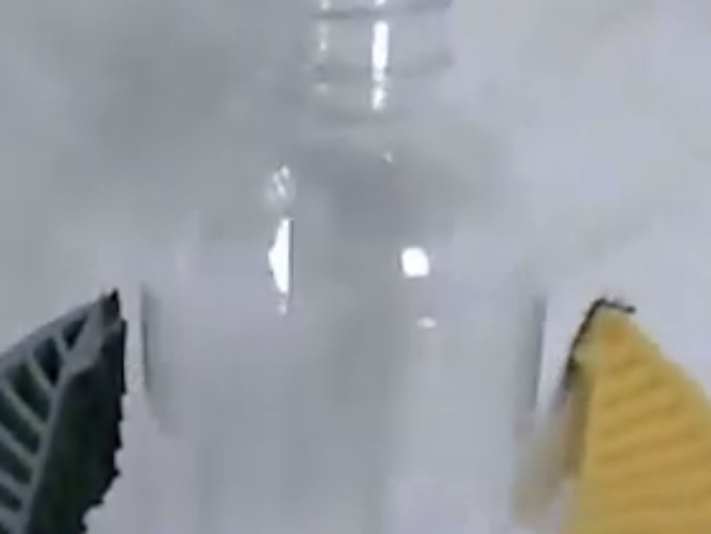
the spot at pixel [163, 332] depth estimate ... 0.14 meters
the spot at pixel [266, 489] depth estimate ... 0.14 meters
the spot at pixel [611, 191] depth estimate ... 0.15 meters
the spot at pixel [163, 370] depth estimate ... 0.14 meters
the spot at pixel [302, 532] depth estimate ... 0.15 meters
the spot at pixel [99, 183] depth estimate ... 0.14 meters
